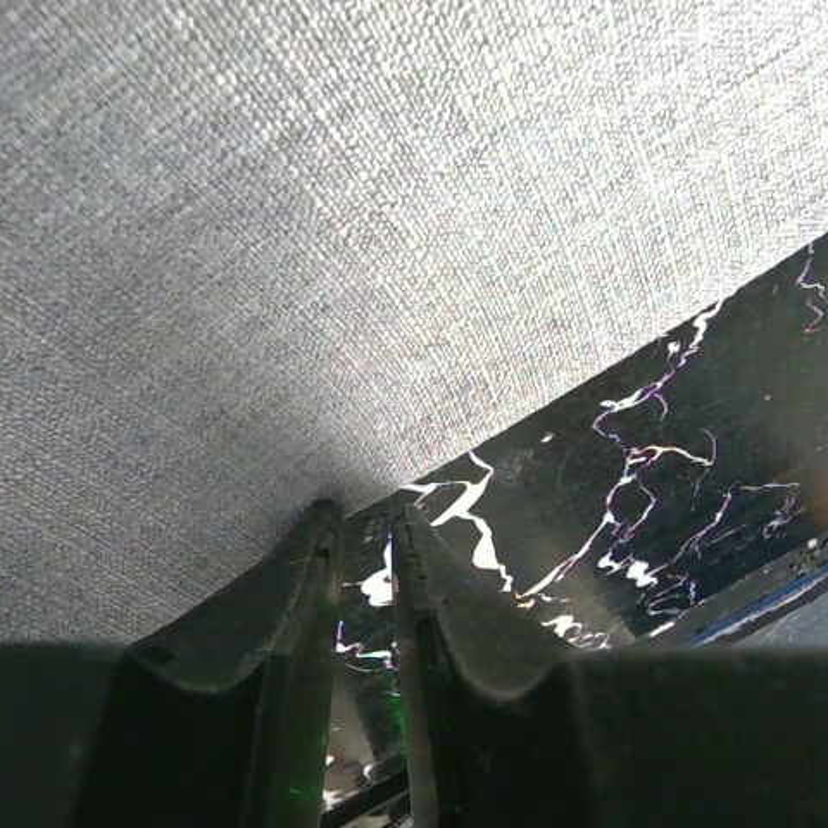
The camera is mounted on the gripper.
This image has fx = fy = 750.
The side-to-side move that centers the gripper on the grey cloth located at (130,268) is 0.027 m to the left.
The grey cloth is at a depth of 0.091 m.
